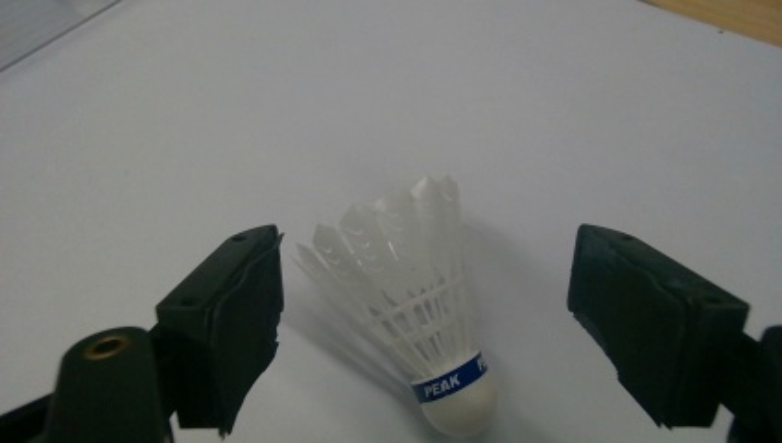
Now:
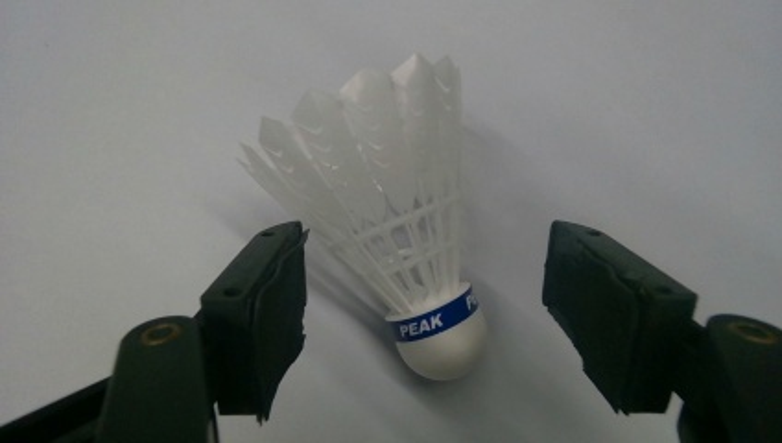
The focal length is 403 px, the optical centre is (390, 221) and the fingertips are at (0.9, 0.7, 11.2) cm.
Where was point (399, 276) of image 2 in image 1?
[419, 348]
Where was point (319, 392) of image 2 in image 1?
out of view
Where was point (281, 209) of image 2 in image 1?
[325, 304]
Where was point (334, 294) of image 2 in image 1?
[363, 369]
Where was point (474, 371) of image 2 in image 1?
[489, 430]
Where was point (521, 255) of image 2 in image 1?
[521, 327]
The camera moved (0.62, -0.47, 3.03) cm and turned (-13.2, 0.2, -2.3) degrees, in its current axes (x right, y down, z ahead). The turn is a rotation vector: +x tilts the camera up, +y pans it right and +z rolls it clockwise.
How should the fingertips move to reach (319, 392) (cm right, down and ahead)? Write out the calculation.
Same point in image 1: out of view, so can't triangulate
Depth: about 12.2 cm
Right of the camera = (x - centre x) * depth / focal length = (319 - 390) * 12.2 / 403 = -2.1 cm
Down from the camera = (y - centre y) * depth / focal length = (392 - 221) * 12.2 / 403 = 5.2 cm
Offset = (right, down, depth) - fingertips = (-2.1, 5.2, 12.2) - (0.9, 0.7, 11.2) = (-3.0, 4.5, 1.0) cm
Between the fingers? no
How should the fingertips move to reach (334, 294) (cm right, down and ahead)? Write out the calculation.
Same point in image 1: (363, 369)
Lens distortion: small
Without the rotation = (363, 369) rotated by (13.2, -0.2, 2.3) degrees = (359, 269)
Shift in x = 359 - 334 = 25 px
Pixels from centre = 359 - 390 = -31 px
Depth = (focal length * move right - pixels from centre * move ahead) / shift = (403 * 0.62 - (-31) * 3.03) / 25 = (249.86 - (-93.93)) / 25 = 343.79 / 25 = 13.8 cm
Right of the camera = (x - centre x) * depth / focal length = (334 - 390) * 13.8 / 403 = -1.9 cm
Down from the camera = (y - centre y) * depth / focal length = (294 - 221) * 13.8 / 403 = 2.5 cm
Offset = (right, down, depth) - fingertips = (-1.9, 2.5, 13.8) - (0.9, 0.7, 11.2) = (-2.8, 1.8, 2.6) cm
Between the fingers? no
